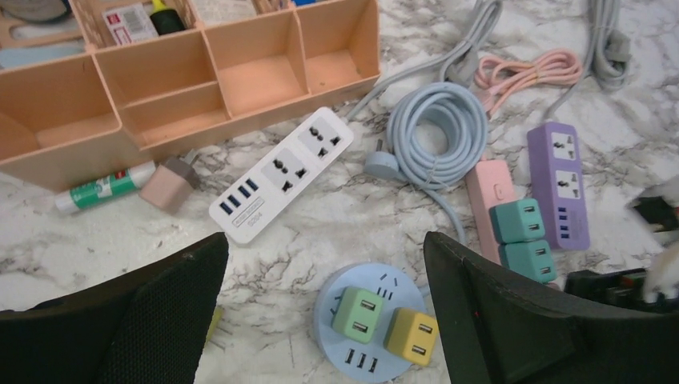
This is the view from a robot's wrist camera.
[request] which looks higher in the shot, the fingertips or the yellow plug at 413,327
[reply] the fingertips
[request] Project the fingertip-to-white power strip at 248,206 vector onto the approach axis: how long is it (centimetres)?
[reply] 11.3 centimeters
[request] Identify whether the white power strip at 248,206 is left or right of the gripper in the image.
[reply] left
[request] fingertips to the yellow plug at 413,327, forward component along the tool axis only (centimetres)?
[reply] 1.8 centimeters
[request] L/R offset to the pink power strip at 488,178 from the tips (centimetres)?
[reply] right by 17.4 centimeters
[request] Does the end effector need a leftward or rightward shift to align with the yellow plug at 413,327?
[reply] right
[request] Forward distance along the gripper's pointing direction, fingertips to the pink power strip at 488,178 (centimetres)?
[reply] 18.3 centimeters
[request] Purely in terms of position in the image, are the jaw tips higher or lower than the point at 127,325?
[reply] higher
